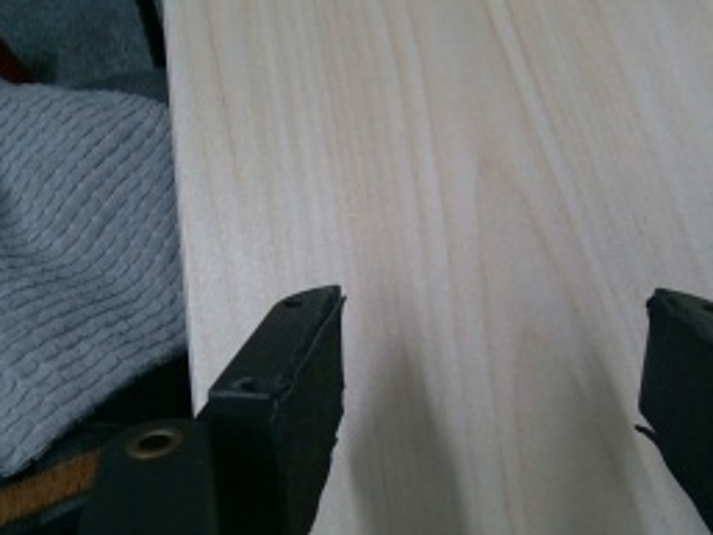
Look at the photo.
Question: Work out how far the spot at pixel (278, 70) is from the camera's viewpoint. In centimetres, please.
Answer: ~15.1 cm

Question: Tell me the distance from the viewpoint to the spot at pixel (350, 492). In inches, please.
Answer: ~4.5 in

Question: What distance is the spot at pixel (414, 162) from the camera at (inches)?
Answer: ~5.4 in

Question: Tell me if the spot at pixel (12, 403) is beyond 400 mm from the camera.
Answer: nope

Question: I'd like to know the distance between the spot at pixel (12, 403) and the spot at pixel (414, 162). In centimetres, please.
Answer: ~14.7 cm

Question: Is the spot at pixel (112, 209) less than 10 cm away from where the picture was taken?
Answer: nope

